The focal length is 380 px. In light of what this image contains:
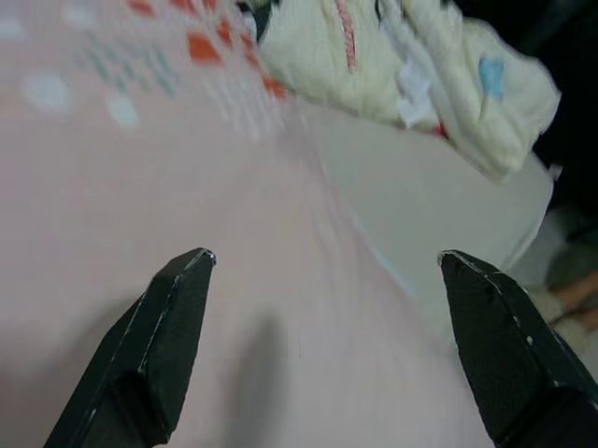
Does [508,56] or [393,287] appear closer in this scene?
[393,287]

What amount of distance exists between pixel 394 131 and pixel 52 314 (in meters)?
0.695

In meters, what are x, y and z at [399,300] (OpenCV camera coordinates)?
(0.068, 0.055, 0.268)

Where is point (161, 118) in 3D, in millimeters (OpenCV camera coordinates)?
(-84, -62, 227)

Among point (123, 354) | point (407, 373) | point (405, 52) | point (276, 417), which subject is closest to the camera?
point (123, 354)

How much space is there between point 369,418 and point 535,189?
839mm

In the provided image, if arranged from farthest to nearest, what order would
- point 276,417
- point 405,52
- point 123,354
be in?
point 405,52 > point 276,417 > point 123,354

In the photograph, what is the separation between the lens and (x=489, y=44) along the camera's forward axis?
0.801 metres

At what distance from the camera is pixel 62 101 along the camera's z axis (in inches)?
7.97

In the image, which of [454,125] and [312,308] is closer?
[312,308]

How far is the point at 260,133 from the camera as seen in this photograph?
0.266 metres

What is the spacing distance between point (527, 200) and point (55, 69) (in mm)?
870

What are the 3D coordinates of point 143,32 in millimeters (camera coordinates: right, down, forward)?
(-112, -134, 266)

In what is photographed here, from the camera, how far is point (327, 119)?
0.662m

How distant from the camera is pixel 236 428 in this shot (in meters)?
0.158

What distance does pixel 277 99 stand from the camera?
308 mm

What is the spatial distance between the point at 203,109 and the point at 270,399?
18.0 centimetres

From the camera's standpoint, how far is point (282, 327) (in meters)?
0.192

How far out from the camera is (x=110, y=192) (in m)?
0.185

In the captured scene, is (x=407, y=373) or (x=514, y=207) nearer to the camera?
(x=407, y=373)

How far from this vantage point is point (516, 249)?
735 millimetres

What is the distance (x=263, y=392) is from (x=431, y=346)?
0.452 feet

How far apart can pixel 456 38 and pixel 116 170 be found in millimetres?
773
